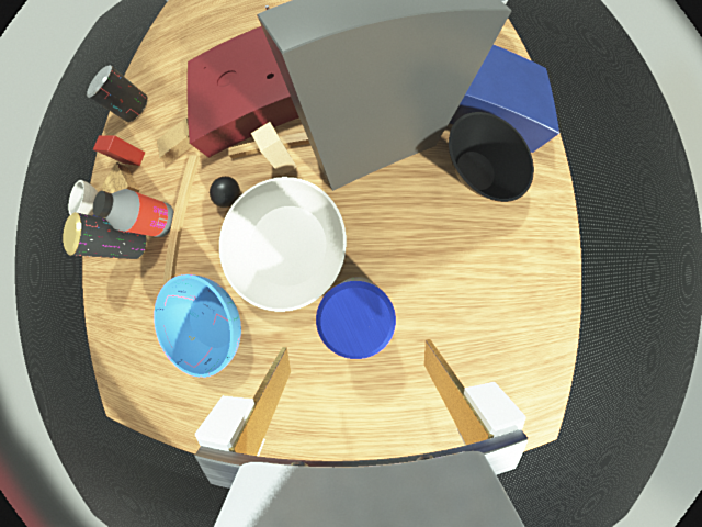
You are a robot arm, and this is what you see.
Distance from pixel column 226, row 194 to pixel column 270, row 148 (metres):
0.082 m
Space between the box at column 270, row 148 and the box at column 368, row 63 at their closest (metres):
0.026 m
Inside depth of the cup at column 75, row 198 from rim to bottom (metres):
0.042 m
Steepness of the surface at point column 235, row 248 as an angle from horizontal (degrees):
53 degrees
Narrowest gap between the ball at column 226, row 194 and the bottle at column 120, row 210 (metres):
0.081 m
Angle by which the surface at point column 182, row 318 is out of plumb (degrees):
38 degrees
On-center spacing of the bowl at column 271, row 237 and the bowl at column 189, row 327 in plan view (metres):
0.142 m
